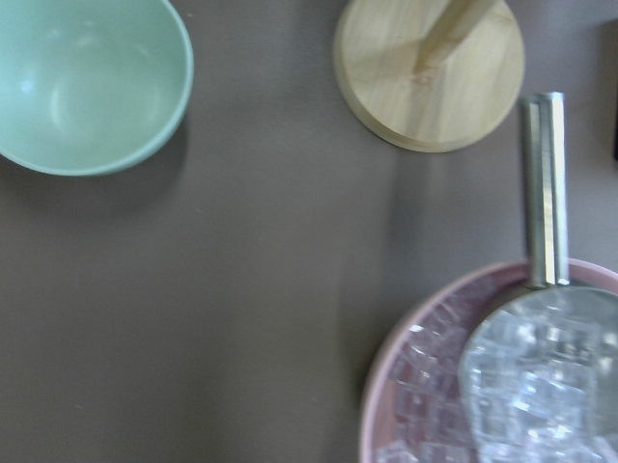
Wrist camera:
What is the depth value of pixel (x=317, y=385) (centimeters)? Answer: 32.1 centimeters
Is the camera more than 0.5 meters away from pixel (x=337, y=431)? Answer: no
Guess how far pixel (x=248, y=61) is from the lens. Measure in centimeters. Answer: 33.9 centimeters
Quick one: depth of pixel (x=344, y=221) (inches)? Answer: 13.2 inches
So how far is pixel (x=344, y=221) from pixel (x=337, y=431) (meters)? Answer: 0.152 meters
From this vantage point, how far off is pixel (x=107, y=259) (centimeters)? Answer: 31.4 centimeters
